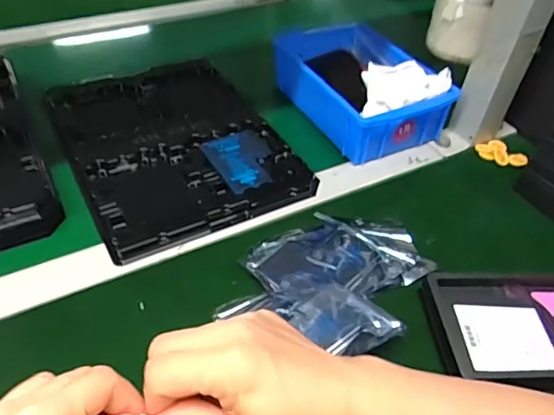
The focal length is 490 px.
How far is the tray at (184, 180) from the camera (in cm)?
54.7
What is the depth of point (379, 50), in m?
0.567
